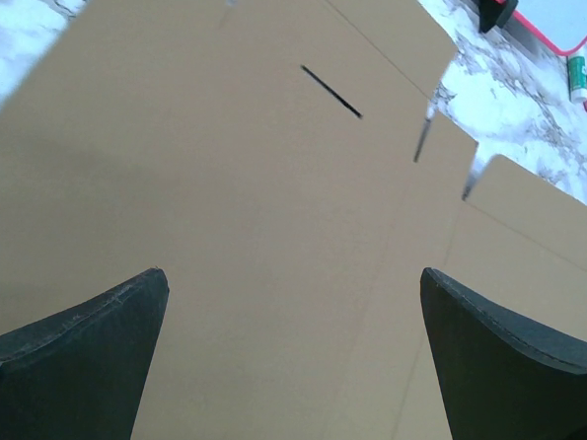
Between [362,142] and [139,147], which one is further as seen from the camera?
[362,142]

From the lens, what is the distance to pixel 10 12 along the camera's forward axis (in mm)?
210

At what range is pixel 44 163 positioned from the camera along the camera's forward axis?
0.691 ft

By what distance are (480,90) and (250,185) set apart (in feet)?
0.985

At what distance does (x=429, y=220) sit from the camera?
0.360m

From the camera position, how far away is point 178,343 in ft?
0.765

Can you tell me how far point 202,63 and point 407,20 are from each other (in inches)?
8.15

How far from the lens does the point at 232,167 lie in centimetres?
26.5

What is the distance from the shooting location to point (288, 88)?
29.7 centimetres

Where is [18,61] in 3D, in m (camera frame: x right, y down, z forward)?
(-0.132, -0.076, 0.209)

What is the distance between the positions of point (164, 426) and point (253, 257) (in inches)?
4.05

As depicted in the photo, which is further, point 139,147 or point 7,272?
point 139,147

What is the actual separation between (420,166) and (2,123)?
0.954 ft

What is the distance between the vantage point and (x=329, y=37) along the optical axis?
323 millimetres

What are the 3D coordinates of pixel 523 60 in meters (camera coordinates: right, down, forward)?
(0.276, -0.191, 0.498)

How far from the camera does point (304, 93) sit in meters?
0.303

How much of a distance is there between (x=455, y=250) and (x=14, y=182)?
1.065ft

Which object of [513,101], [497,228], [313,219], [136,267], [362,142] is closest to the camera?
[136,267]

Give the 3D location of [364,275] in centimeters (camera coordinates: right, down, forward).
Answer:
(5.3, 4.1, 31.2)

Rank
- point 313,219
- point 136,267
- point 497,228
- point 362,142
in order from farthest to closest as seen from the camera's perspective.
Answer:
point 497,228 → point 362,142 → point 313,219 → point 136,267

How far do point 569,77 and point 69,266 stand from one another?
2.112 ft

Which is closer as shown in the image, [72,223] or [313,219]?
[72,223]

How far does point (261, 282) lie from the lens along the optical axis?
0.265m
